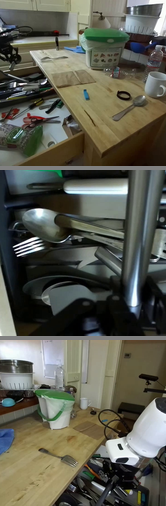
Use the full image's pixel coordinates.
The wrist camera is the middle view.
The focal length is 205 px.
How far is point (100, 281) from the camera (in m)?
0.381
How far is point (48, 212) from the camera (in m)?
0.337
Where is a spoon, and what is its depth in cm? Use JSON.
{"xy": [42, 224], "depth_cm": 33.7}
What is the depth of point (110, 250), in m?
0.334
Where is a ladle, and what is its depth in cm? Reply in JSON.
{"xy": [141, 236], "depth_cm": 12.8}
